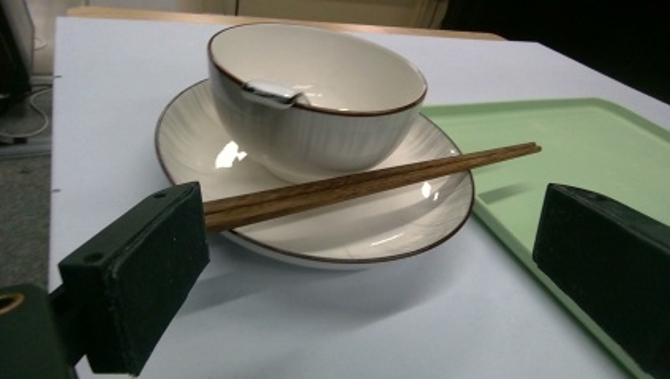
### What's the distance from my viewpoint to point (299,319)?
about 15.2 cm

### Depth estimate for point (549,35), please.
about 116.7 cm

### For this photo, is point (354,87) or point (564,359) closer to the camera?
point (564,359)

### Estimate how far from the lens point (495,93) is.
about 41.8 cm

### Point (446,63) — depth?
about 46.1 cm

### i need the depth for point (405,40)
about 49.7 cm

